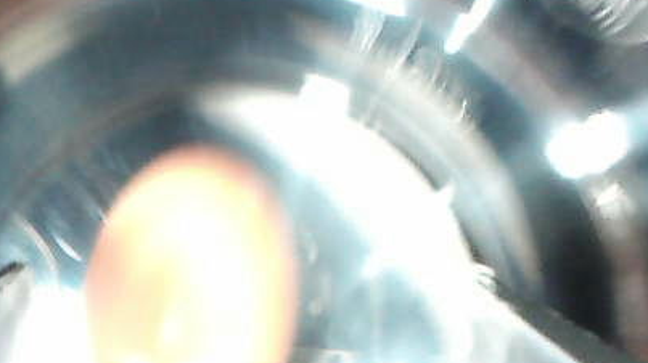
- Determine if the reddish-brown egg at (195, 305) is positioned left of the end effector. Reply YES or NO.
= YES
